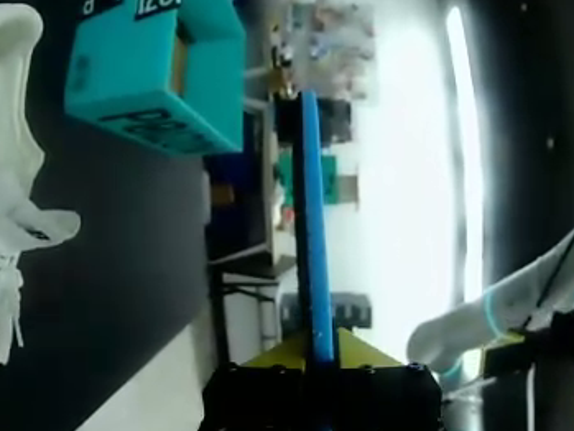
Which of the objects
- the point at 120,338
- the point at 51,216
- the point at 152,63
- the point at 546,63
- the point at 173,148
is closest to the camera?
the point at 51,216

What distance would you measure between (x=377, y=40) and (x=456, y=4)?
95.6cm

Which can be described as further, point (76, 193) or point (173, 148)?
point (173, 148)

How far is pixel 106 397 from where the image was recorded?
1.349 ft

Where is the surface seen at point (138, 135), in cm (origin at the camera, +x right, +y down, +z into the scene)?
(-24.1, -12.4, 51.4)

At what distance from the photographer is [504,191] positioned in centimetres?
274.8

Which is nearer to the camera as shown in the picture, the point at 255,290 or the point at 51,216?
the point at 51,216

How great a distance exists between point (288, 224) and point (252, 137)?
0.789 meters

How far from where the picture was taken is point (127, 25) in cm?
34.1

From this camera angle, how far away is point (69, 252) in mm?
384

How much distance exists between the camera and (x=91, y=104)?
1.160 ft

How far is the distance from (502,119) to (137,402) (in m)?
3.642

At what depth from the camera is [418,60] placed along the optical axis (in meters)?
3.119

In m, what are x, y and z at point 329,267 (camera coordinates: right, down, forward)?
(0.372, 0.459, 3.026)

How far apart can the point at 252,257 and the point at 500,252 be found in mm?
2235

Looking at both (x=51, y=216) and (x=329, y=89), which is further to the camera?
(x=329, y=89)

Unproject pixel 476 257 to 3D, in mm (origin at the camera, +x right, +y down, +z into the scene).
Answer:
(1668, 393, 2747)

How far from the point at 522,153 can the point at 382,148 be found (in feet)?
4.514

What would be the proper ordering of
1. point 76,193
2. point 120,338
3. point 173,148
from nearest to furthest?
point 76,193
point 120,338
point 173,148

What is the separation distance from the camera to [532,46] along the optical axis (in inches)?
96.69

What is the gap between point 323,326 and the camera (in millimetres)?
99

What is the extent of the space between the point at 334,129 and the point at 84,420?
260.0 cm

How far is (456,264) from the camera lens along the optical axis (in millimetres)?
3066
